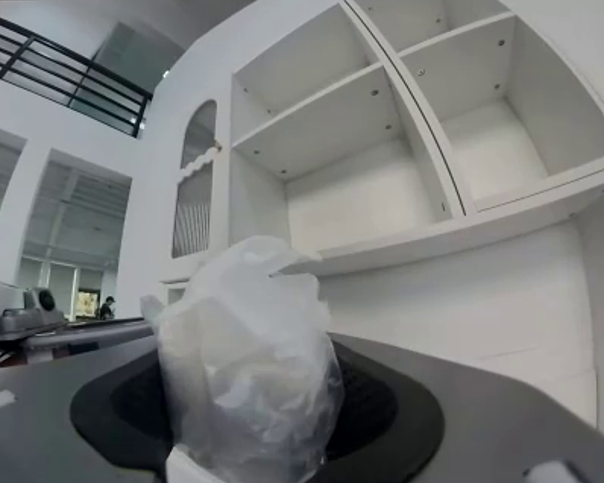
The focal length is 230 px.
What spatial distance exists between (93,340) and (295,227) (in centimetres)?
61.3

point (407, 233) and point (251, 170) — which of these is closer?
point (407, 233)

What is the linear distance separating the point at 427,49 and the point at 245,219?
519 millimetres

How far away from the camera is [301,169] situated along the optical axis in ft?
2.205

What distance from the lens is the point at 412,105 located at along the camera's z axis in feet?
1.069

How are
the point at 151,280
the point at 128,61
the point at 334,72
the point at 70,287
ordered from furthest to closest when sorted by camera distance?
the point at 70,287 > the point at 128,61 > the point at 151,280 > the point at 334,72

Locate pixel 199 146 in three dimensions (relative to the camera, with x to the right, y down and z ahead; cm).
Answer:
(-30.8, -28.9, 61.1)

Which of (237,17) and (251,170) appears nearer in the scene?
(251,170)

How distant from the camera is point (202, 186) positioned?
55.8 centimetres

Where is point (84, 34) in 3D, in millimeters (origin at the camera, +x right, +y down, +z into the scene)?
(-2604, -2556, 1320)

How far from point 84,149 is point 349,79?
85.26 inches

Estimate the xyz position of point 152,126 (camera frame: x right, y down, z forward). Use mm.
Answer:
(-1400, -1083, 1703)

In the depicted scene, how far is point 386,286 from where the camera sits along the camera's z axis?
0.536m

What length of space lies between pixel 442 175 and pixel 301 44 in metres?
0.586

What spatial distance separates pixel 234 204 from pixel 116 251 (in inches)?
208.46

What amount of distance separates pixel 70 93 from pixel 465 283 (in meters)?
3.191

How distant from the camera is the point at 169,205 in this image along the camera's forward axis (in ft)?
2.075

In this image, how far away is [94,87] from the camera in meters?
1.536

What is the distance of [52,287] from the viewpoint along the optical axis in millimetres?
3890

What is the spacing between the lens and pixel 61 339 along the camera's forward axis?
0.085 m

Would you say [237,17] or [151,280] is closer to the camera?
[151,280]

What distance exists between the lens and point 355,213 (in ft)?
1.989

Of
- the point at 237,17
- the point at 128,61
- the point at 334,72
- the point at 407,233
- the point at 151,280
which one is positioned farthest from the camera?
the point at 128,61
